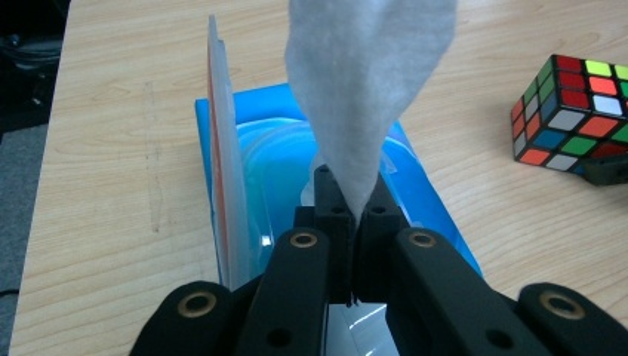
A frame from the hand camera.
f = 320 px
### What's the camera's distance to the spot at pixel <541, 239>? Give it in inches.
8.2 inches

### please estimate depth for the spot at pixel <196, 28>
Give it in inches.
13.3 inches

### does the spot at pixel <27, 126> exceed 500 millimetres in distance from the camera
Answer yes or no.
yes

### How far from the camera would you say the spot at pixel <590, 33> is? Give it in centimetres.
33.1 centimetres

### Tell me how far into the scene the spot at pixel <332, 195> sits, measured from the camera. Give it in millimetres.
91 millimetres

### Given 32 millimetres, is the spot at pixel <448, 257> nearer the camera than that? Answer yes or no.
no

